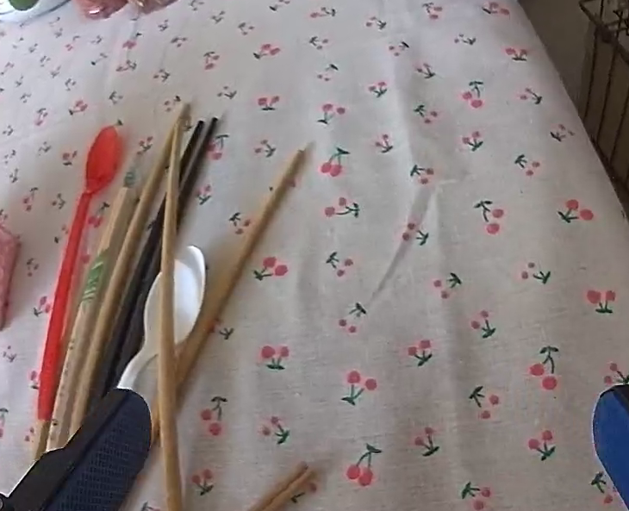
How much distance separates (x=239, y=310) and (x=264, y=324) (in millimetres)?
16

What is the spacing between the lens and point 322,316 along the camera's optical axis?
9.65 inches

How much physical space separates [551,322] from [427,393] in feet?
0.20

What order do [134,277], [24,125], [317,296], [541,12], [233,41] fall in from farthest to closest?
[541,12]
[24,125]
[233,41]
[134,277]
[317,296]

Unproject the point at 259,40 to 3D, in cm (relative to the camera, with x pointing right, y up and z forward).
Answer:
(-3.9, 14.4, 33.6)

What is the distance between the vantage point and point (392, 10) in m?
0.32

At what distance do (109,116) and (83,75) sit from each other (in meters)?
0.07

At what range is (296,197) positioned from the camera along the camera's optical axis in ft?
0.91

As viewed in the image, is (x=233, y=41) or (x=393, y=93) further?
(x=233, y=41)

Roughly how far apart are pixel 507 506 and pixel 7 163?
0.40 metres

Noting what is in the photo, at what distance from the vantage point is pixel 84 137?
13.60 inches

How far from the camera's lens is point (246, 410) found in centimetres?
23.6

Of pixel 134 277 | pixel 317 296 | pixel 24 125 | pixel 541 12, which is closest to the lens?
pixel 317 296

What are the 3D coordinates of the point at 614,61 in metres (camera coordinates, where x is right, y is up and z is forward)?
(0.262, 0.173, 0.393)

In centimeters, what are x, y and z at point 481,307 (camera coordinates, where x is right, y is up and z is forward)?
(7.3, -2.3, 22.4)

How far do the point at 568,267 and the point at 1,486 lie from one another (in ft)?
1.08

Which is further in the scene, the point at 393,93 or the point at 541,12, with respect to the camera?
the point at 541,12

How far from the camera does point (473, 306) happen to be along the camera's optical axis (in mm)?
225

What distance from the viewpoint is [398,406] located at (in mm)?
216

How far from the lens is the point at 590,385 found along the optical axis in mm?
194

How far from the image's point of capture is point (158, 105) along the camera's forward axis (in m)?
0.34

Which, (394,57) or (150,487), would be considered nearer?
(150,487)

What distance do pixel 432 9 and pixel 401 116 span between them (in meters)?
0.09
